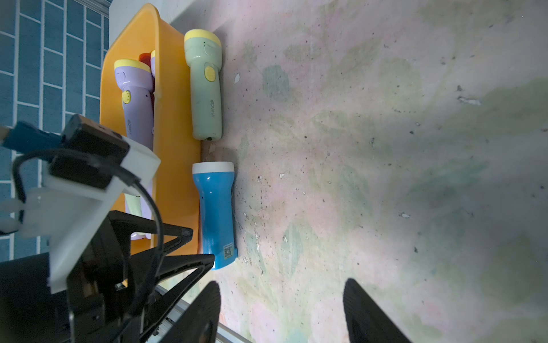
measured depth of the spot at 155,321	15.4 centimetres
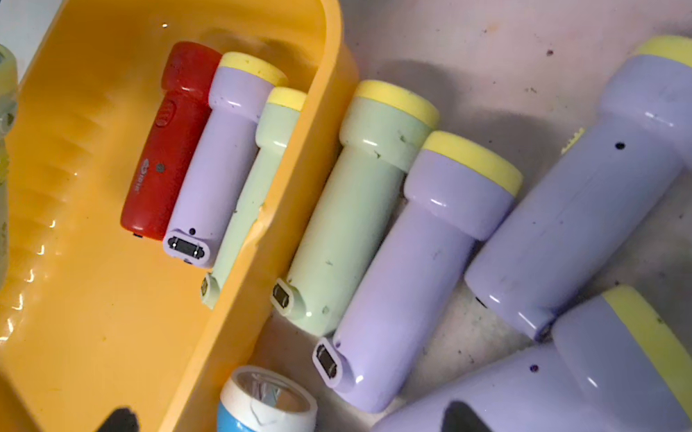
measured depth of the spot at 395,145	23.0 centimetres
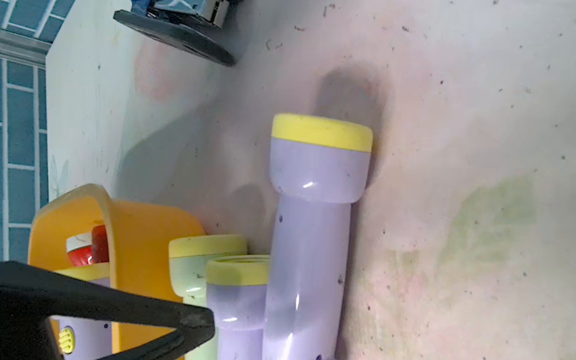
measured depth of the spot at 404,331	18.0 centimetres
